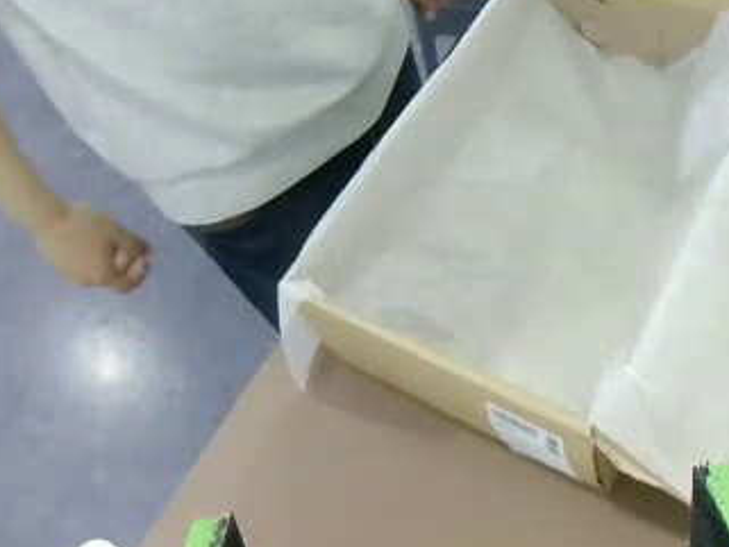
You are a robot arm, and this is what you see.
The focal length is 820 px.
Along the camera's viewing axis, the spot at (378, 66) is 29.8 inches out.
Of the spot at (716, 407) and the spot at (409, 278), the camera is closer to the spot at (716, 407).
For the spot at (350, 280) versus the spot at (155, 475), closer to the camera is the spot at (350, 280).
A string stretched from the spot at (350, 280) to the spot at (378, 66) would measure 11.1 inches.
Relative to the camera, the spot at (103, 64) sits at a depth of 23.4 inches.
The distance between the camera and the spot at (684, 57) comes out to 23.4 inches.
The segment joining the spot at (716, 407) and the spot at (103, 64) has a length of 19.1 inches.
